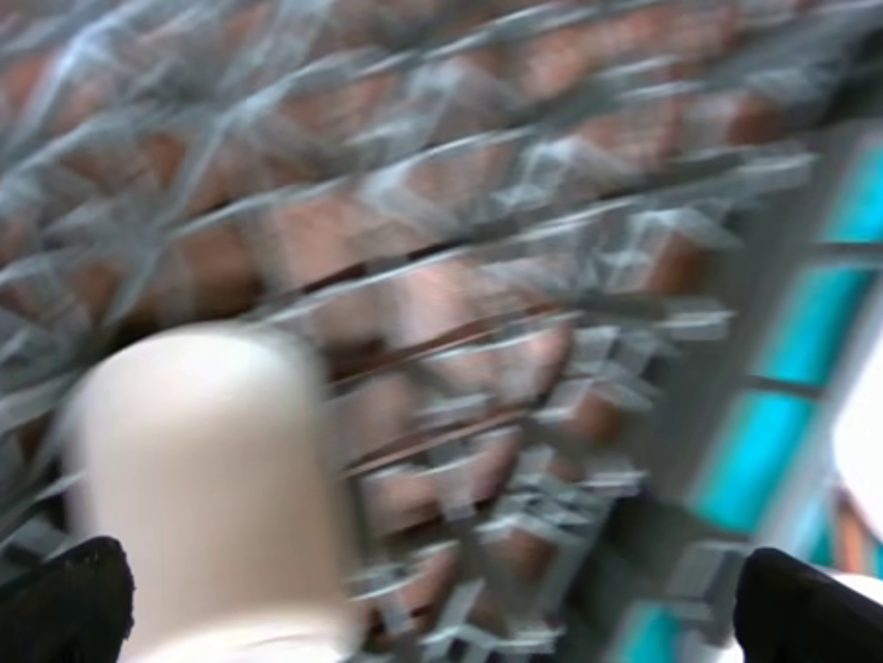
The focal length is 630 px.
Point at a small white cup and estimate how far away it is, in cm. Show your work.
Pixel: (209, 504)
Edges: (105, 534), (337, 494)
Apparent span = sqrt((337 - 105)**2 + (534 - 494)**2) = 235 px
Actual span ~ 5.7 cm
Distance from the camera = focal length * actual span / apparent span = 630 * 5.7 / 235 = 15.3 cm
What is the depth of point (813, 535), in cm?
30.8
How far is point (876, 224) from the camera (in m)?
0.292
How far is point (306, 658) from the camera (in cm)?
15.2
